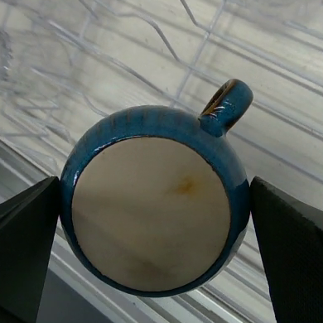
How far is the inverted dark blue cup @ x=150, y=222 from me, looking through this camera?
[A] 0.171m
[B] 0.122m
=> [B] 0.122m
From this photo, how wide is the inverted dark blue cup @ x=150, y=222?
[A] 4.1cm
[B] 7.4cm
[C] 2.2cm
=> [B] 7.4cm
